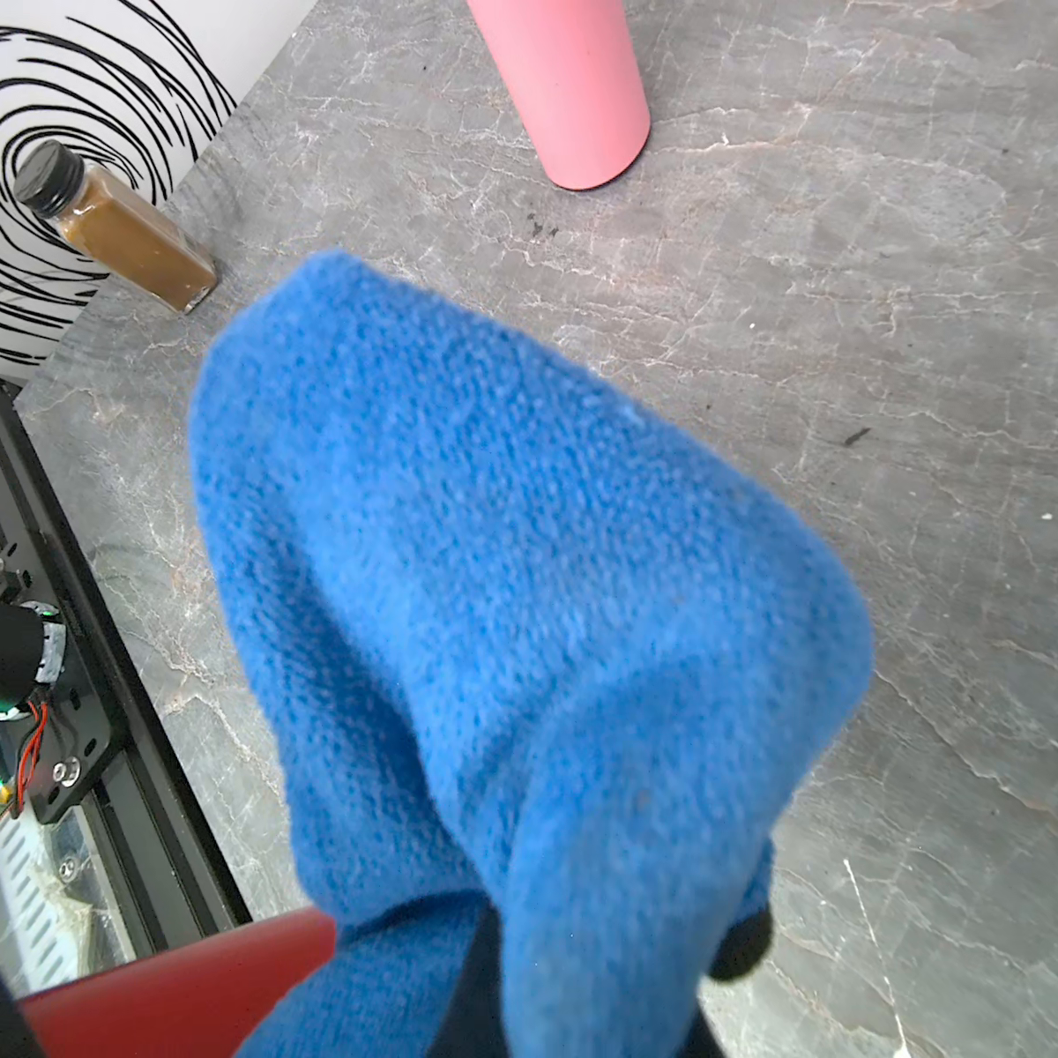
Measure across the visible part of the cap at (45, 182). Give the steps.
Actual size ≈ 4.0 cm
Edges: (28, 206), (70, 150)
Size in pixels = √((70 - 28)² + (206 - 150)²) = 70 px
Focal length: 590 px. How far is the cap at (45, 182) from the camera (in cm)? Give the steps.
Distance from the camera = focal length × actual size / size in pixels = 590 × 4.0 / 70 = 33.7 cm
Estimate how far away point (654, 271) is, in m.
0.307
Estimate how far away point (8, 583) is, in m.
0.410
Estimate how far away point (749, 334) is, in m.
0.279
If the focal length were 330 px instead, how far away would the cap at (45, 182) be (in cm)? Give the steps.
Distance from the camera = focal length × actual size / size in pixels = 330 × 4.0 / 70 = 18.9 cm
